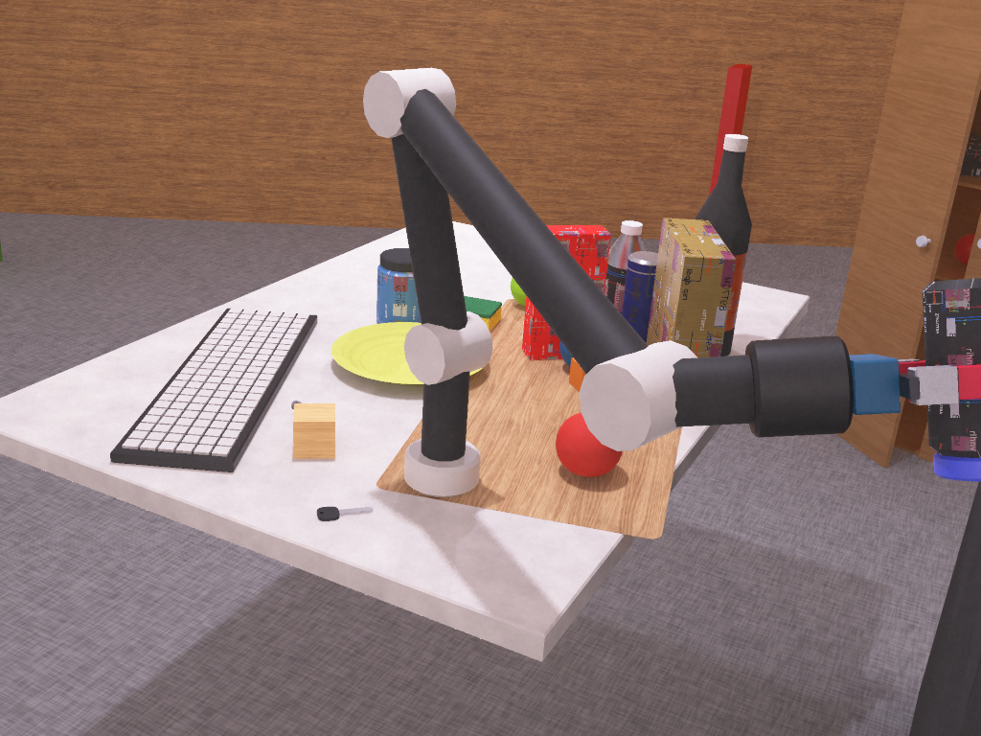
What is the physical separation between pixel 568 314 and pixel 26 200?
13.039ft

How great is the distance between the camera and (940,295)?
2.232 feet

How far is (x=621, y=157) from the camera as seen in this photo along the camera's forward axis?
430.7cm

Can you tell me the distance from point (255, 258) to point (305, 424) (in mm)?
2878

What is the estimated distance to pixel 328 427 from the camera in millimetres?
1144

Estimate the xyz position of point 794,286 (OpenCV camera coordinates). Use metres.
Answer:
(1.141, -0.307, 4.007)

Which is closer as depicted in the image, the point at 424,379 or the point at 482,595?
the point at 482,595

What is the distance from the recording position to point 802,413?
0.68 metres

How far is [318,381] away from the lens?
1.34m

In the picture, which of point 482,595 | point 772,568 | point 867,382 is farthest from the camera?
point 772,568

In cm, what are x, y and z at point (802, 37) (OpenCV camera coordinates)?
(121.6, -128.7, 416.5)

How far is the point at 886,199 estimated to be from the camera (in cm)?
260.7

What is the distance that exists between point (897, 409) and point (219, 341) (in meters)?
0.95

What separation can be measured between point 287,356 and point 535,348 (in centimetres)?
32.6

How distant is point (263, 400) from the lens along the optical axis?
1.25 m

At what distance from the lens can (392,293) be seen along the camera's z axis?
1.47m

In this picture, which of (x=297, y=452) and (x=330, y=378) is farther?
(x=330, y=378)
